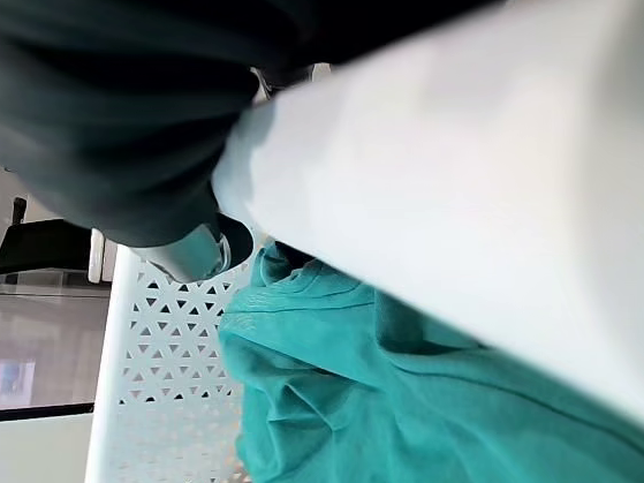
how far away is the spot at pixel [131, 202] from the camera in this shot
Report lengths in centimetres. 6.5 centimetres
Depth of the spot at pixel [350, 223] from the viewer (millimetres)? 59 millimetres
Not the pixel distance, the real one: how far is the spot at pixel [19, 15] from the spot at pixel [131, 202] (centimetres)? 3.1 centimetres
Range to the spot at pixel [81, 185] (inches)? 2.2 inches
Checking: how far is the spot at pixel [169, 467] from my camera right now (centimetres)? 24.5 centimetres
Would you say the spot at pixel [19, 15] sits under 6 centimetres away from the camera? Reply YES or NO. YES
